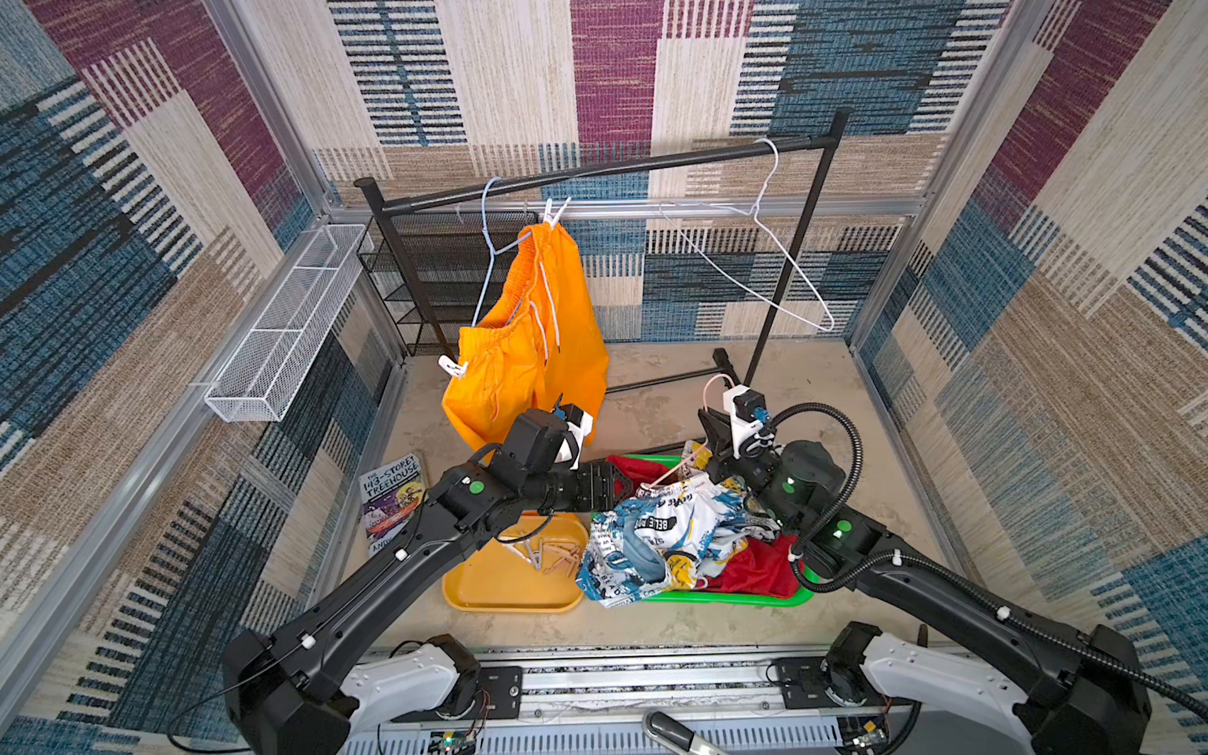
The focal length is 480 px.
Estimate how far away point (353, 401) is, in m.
1.065
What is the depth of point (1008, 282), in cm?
78.2
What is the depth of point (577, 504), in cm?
63.6
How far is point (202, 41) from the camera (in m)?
0.681
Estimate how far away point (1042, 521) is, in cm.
73.7
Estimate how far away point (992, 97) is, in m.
0.797
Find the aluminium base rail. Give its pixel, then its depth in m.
(740, 703), 0.742 m
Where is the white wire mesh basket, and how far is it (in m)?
(263, 376), 0.721 m
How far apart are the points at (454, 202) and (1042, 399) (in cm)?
90.0
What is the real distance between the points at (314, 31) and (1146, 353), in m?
1.226
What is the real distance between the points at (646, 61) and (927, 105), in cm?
50.4
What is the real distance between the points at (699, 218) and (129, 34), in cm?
88.5
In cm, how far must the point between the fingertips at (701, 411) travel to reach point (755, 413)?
14.4
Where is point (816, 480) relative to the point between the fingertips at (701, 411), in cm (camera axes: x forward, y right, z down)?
-19.8, 8.8, 6.7
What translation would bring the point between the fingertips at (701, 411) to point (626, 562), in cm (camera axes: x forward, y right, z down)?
-1.2, -11.4, 22.3
